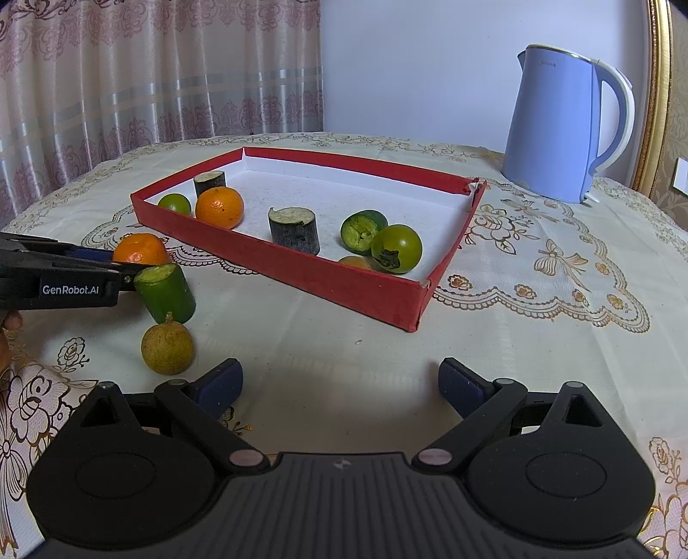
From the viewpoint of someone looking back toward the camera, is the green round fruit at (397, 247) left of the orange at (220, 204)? yes
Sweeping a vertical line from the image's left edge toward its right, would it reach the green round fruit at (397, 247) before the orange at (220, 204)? no
